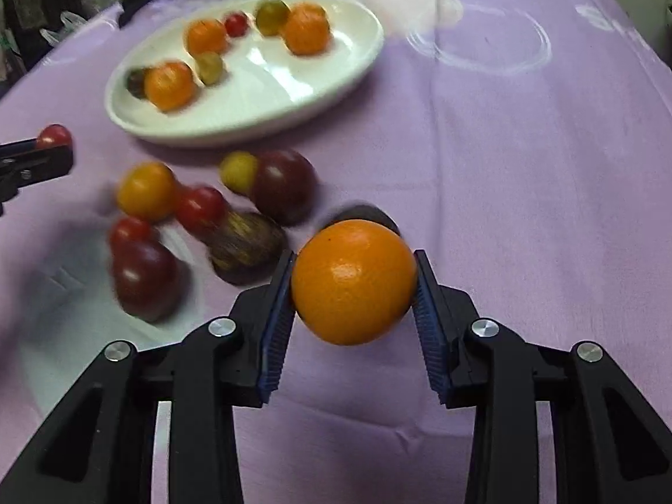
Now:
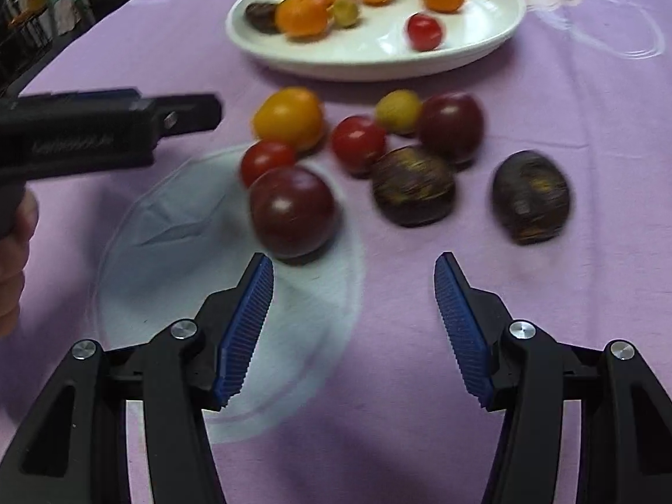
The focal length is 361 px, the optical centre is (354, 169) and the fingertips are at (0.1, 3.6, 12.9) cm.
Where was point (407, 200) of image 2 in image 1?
[232, 265]
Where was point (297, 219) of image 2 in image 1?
[144, 288]
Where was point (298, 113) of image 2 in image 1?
[152, 187]
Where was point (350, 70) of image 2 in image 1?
[206, 137]
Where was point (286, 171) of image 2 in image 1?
[138, 244]
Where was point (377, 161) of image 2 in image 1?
[216, 228]
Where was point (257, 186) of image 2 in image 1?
[118, 258]
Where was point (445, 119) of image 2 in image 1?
[273, 182]
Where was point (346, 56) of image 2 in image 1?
[203, 122]
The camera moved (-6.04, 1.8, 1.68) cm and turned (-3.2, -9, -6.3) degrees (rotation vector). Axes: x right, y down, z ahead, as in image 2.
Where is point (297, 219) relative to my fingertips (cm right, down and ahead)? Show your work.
In image 1: (144, 288)
Lens distortion: too large to triangulate
Depth by eye ~ 14.6 cm
Right of the camera = (x - centre x) * depth / focal length = (297 - 354) * 14.6 / 361 = -2.3 cm
Down from the camera = (y - centre y) * depth / focal length = (219 - 169) * 14.6 / 361 = 2.0 cm
From the fingertips = (right, down, depth) - fingertips = (-2.3, 2.0, 14.6) - (0.1, 3.6, 12.9) = (-2.4, -1.6, 1.7) cm
Would the fingertips close on that exact spot? no
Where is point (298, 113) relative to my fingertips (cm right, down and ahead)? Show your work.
In image 1: (152, 187)
Lens distortion: too large to triangulate
Depth by eye ~ 19.1 cm
Right of the camera = (x - centre x) * depth / focal length = (298 - 354) * 19.1 / 361 = -3.0 cm
Down from the camera = (y - centre y) * depth / focal length = (113 - 169) * 19.1 / 361 = -3.0 cm
From the fingertips = (right, down, depth) - fingertips = (-3.0, -3.0, 19.1) - (0.1, 3.6, 12.9) = (-3.1, -6.6, 6.2) cm
Would the fingertips close on that exact spot? no
